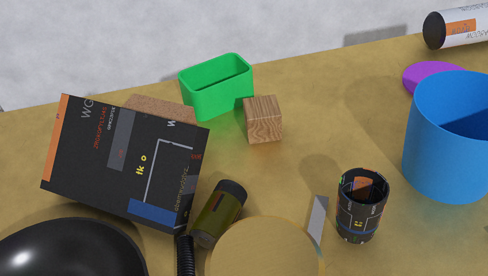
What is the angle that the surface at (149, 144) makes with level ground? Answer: around 44 deg
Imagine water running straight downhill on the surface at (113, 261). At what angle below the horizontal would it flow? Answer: around 42 deg
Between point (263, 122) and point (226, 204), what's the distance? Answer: around 0.116 m
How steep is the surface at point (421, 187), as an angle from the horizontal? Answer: around 84 deg
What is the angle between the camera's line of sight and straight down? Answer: around 46 deg
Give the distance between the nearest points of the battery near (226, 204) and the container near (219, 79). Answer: around 0.121 m
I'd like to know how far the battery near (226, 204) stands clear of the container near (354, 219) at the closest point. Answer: around 0.086 m
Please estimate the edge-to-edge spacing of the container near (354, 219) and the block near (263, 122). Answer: around 0.116 m
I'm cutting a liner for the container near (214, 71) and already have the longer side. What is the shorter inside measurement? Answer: around 0.048 m
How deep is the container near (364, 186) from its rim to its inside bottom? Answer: around 0.057 m
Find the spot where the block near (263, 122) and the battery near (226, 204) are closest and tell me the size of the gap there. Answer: around 0.079 m
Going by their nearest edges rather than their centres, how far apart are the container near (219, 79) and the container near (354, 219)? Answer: around 0.198 m
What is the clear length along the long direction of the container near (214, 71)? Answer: around 0.079 m
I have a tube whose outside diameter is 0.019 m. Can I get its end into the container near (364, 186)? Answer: yes
